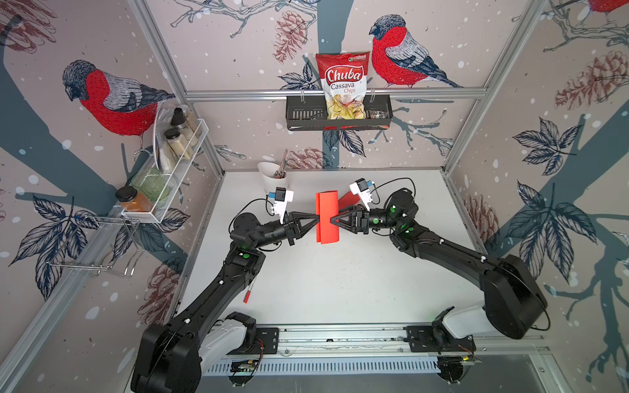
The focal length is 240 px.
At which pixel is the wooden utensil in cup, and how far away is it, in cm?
(278, 174), 111.1 cm
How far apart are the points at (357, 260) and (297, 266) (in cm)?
23.6
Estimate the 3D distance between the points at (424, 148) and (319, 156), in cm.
53.8
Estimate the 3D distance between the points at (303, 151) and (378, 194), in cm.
62.7
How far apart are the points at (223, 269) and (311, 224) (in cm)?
24.2
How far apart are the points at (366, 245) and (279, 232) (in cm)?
46.6
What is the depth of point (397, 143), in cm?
119.9
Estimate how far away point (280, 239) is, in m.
0.641
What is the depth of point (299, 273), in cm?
89.9
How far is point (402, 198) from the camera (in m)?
0.616
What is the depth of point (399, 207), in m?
0.598
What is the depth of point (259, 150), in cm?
121.2
